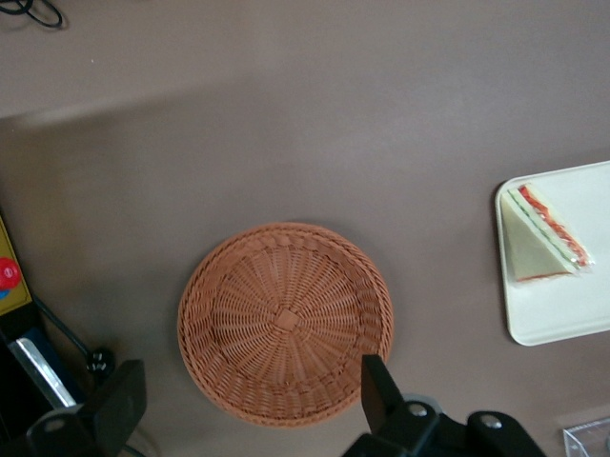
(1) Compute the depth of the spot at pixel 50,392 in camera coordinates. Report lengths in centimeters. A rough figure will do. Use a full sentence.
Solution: The z-distance from the camera to the spot at pixel 50,392 is 47 centimeters.
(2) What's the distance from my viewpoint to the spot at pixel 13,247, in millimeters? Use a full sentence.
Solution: The spot at pixel 13,247 has a depth from the camera of 523 millimeters.
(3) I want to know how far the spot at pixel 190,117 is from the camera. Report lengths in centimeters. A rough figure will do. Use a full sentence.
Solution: The range from the camera to the spot at pixel 190,117 is 52 centimeters.
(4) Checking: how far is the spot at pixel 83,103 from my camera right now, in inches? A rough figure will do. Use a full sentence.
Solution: From the lens, the spot at pixel 83,103 is about 20 inches away.
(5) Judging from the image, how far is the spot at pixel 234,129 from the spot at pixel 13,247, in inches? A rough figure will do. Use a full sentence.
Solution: The straight-line distance between the spot at pixel 234,129 and the spot at pixel 13,247 is 14 inches.
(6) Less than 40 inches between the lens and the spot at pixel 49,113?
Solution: Yes.
